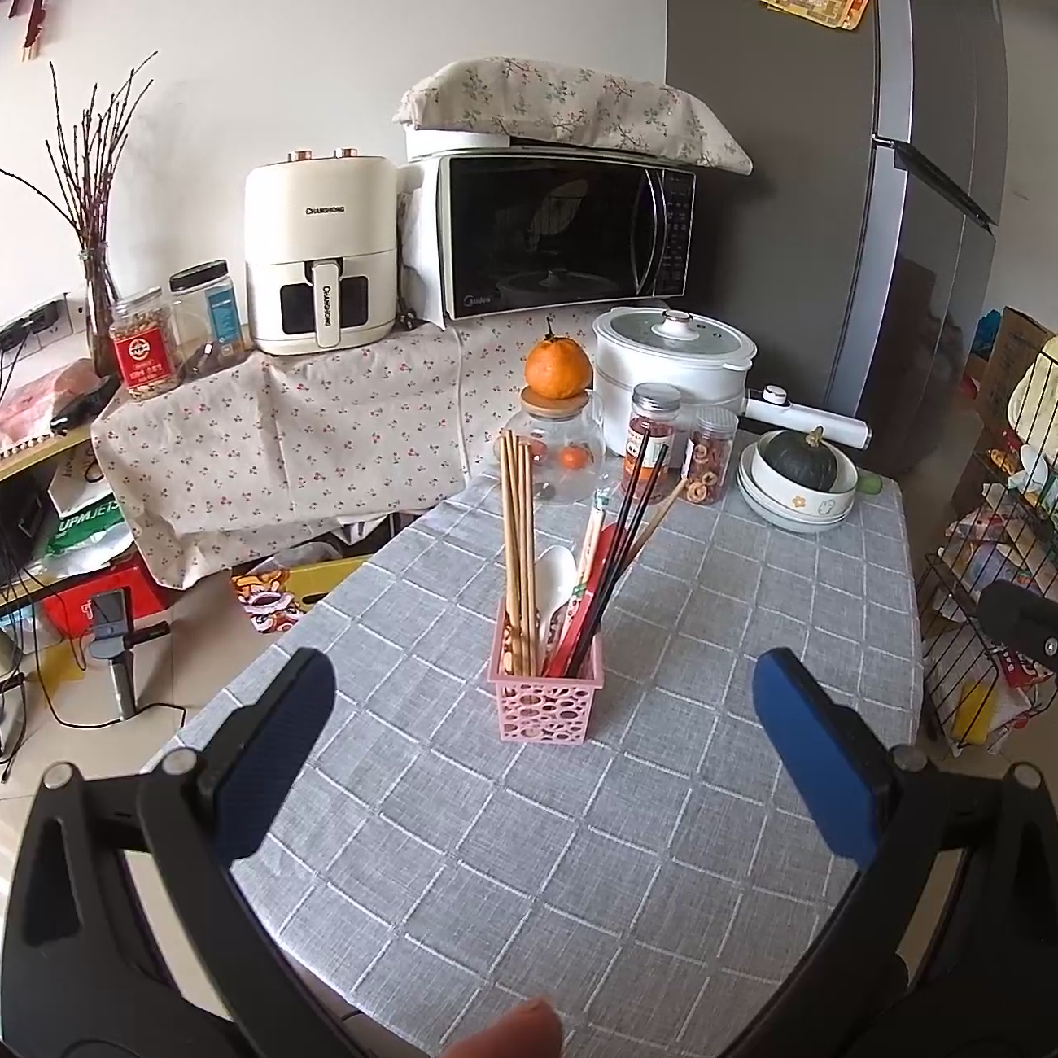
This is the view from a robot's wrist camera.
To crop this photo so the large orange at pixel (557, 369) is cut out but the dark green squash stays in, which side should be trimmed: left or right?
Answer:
left
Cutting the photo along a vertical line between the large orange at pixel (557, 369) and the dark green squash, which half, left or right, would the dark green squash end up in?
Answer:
right
